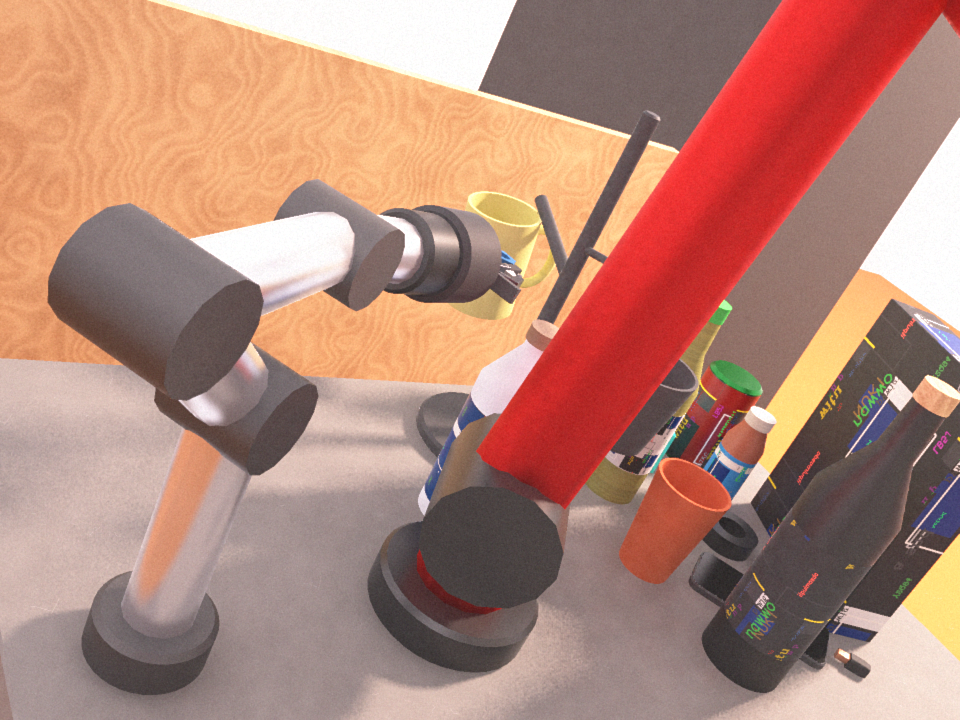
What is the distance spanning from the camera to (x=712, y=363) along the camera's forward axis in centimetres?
112.4

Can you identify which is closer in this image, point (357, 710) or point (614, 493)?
point (357, 710)

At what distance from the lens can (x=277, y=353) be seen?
1.256m

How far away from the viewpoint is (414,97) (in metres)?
1.130

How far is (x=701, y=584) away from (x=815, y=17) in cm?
56.8

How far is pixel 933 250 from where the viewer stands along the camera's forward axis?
568.0 centimetres

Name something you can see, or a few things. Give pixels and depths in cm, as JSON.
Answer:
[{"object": "bottle", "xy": [823, 549], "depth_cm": 78.3}]

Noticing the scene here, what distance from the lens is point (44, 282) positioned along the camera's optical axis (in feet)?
3.431

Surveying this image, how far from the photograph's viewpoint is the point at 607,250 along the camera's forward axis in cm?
144.0

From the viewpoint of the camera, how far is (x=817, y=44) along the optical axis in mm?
536

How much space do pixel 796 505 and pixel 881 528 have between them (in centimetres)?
7.0

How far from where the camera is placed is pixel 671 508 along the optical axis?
878 millimetres

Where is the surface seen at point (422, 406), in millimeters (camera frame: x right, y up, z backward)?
(-58, -47, -992)

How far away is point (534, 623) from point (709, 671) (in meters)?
0.193

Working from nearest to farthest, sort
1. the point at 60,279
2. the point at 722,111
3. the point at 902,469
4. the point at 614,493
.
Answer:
the point at 60,279 → the point at 722,111 → the point at 902,469 → the point at 614,493

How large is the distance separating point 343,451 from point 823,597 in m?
0.425

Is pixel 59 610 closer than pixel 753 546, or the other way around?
pixel 59 610

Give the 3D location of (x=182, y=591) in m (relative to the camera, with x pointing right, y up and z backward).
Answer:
(-0.173, -0.134, -0.575)
